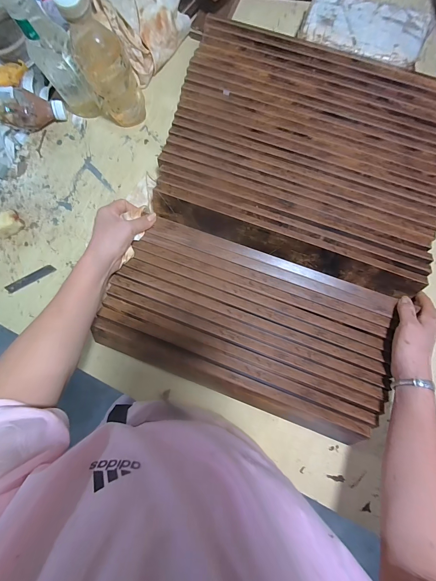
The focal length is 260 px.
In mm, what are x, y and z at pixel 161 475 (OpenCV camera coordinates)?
(-48, 157, 231)

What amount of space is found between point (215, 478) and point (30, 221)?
21.50 inches

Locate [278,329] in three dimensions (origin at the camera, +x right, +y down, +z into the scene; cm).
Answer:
(9.4, 5.9, 40.8)

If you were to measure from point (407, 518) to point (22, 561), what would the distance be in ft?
1.213

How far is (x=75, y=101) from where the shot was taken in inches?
19.41

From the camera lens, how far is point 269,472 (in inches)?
10.95

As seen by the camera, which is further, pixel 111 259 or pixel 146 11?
pixel 146 11

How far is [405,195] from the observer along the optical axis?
0.416m

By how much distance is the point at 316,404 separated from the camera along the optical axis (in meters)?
0.400

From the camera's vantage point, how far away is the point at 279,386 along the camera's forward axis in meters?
0.402

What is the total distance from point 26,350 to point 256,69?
557 mm

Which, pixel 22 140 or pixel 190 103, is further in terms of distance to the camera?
pixel 22 140

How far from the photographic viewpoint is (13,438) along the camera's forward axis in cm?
24.6

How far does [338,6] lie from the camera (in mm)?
446

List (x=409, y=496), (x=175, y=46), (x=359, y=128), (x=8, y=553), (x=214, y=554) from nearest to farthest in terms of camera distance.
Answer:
(x=8, y=553) → (x=214, y=554) → (x=409, y=496) → (x=359, y=128) → (x=175, y=46)

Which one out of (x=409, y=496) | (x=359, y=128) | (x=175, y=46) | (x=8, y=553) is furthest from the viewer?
(x=175, y=46)

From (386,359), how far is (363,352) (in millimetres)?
31

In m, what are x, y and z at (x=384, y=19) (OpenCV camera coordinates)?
(0.288, -0.468, 0.434)

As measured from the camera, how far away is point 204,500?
22.4cm

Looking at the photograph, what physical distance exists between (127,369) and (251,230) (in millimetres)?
327

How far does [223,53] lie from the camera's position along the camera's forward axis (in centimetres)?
45.7

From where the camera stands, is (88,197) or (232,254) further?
(88,197)

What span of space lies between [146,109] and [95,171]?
0.162 metres
